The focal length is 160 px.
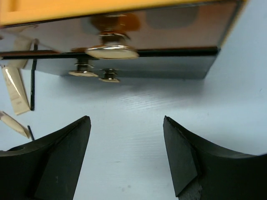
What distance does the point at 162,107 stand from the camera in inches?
12.22

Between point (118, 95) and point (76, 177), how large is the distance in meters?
0.23

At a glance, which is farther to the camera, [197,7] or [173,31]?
[173,31]

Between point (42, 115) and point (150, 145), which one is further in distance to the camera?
point (42, 115)

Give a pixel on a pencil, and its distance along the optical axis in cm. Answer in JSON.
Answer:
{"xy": [33, 75], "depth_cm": 42.2}

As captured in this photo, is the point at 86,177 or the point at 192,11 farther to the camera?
the point at 86,177

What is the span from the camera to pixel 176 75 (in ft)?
0.88

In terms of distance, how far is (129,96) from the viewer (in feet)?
1.09

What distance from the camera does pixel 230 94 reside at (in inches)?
10.75

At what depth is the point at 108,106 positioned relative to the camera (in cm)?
34.8

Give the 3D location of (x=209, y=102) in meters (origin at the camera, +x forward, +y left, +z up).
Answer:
(0.283, -0.132, 0.000)

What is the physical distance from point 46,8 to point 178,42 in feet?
0.32

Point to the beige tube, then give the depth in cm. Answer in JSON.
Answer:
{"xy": [12, 90], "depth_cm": 41.8}

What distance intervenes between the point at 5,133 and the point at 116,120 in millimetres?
343

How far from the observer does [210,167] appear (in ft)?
0.20

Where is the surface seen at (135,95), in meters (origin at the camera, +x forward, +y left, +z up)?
(0.329, -0.004, 0.015)

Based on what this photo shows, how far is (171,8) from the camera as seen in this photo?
8.5 centimetres

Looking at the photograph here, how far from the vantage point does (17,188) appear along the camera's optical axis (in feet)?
0.20

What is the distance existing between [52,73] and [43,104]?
104mm
